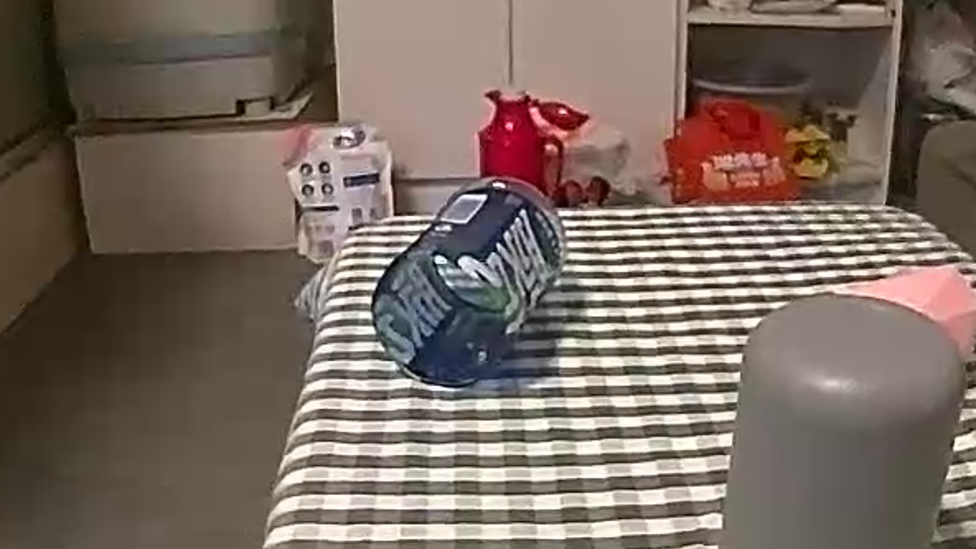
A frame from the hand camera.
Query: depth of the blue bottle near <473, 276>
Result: Roughly 44.2 centimetres.
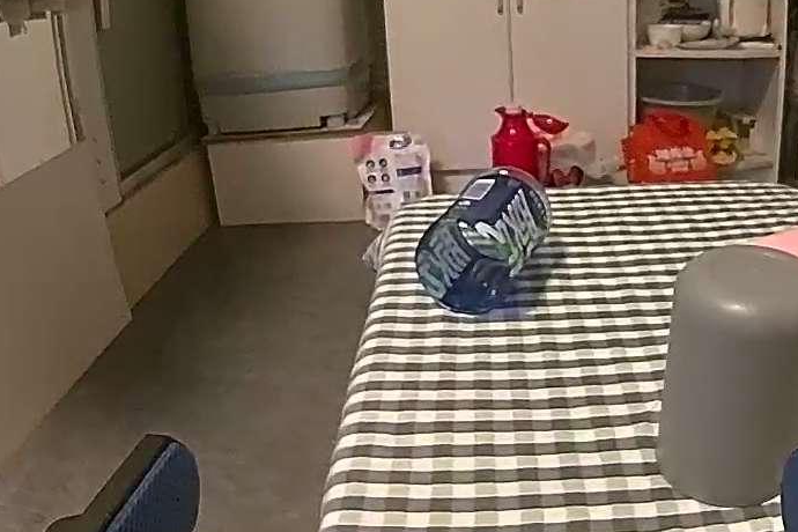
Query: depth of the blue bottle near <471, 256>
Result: Roughly 45.6 centimetres.
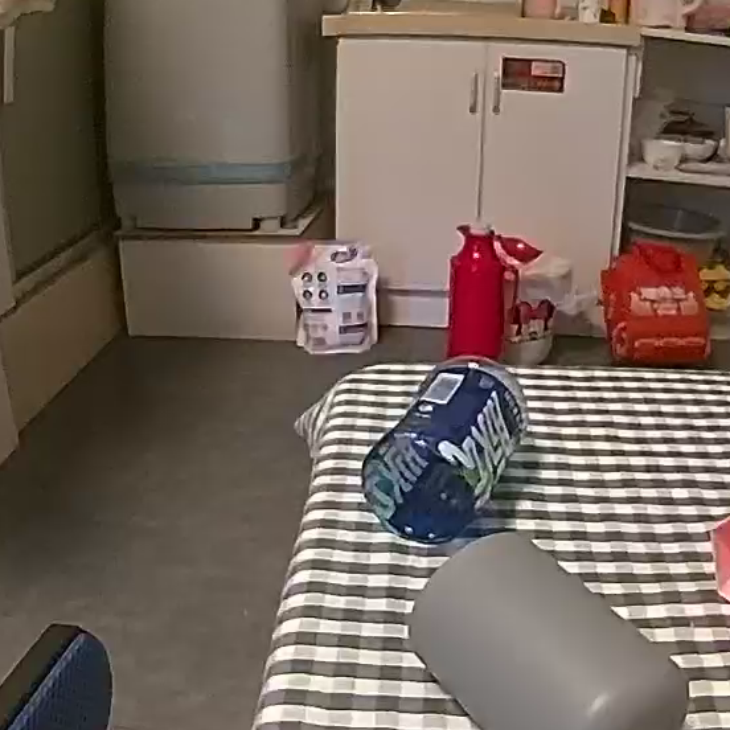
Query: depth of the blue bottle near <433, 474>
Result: Roughly 42.3 centimetres.
